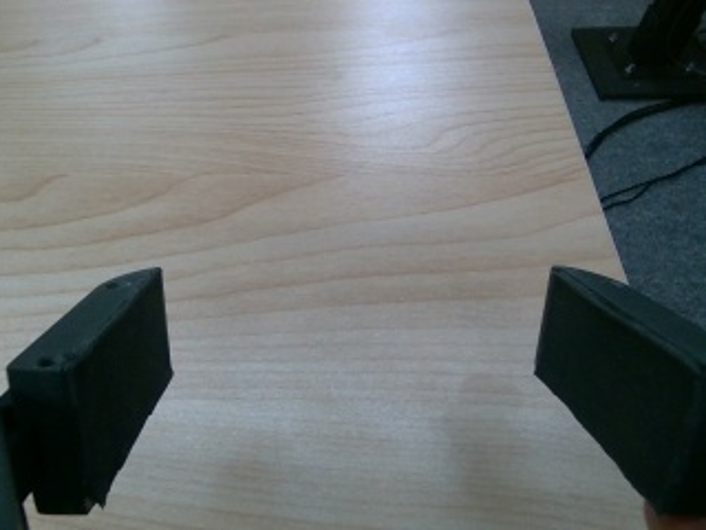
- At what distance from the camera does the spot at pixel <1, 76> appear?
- Depth: 21.7 cm.
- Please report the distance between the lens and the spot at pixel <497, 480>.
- It's 12.1 cm away.
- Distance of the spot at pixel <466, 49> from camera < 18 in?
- Yes.
